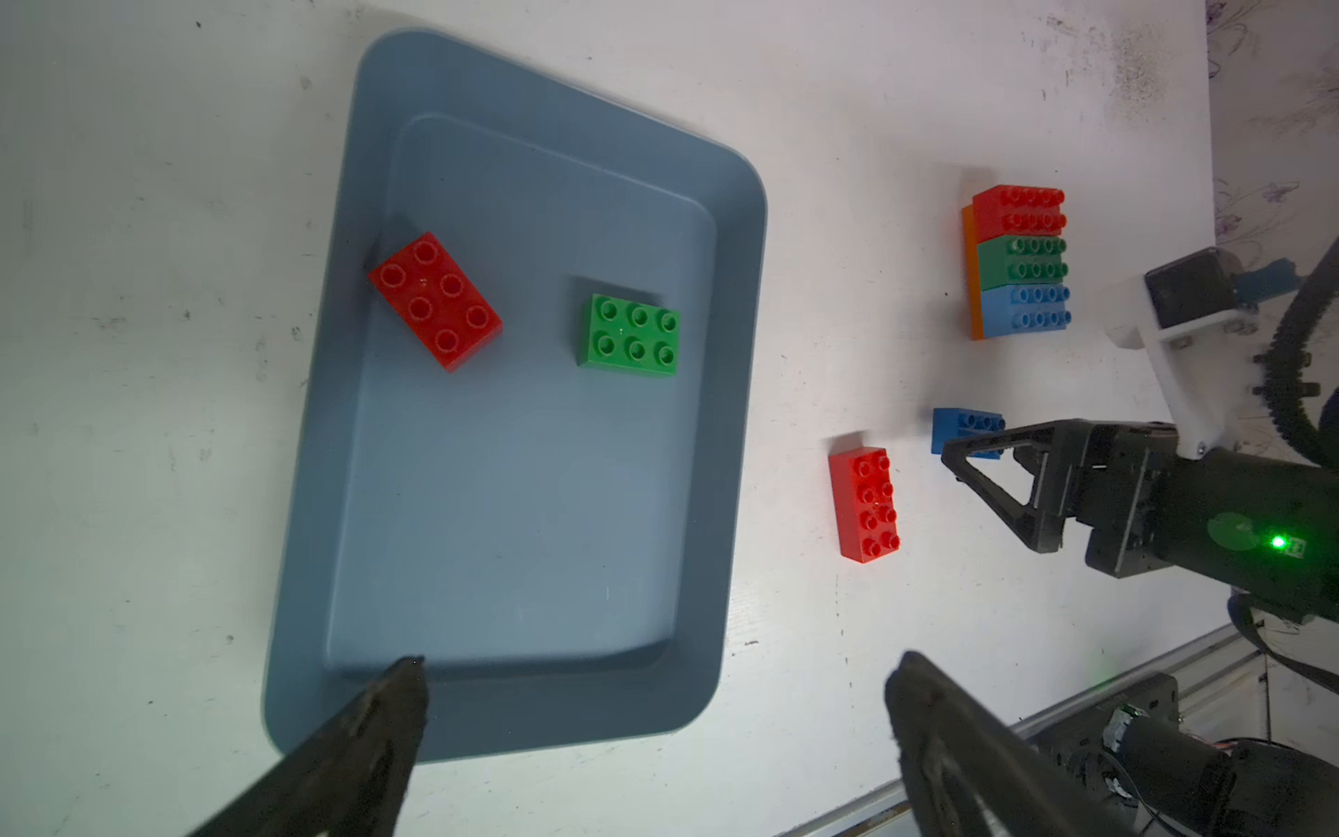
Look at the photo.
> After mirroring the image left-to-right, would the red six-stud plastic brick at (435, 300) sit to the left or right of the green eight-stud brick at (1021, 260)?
right
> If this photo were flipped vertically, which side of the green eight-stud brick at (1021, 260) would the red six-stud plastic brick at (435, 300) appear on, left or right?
left
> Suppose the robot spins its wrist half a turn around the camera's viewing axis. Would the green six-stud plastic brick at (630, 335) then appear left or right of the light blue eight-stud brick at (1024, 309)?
right
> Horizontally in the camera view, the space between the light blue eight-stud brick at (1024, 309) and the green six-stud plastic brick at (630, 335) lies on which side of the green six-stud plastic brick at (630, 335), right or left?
right
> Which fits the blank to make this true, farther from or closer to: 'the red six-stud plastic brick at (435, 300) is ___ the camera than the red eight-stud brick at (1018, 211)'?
closer to
